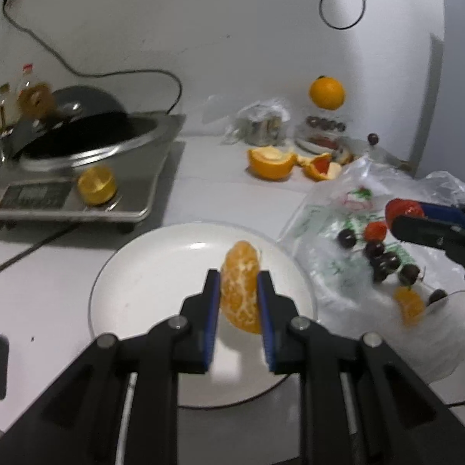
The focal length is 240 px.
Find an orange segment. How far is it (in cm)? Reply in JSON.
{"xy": [240, 286], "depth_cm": 11.4}
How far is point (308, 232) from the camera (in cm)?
27.1
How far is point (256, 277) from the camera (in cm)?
11.6
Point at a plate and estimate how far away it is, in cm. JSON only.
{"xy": [146, 279], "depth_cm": 21.1}
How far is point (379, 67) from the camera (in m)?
0.586
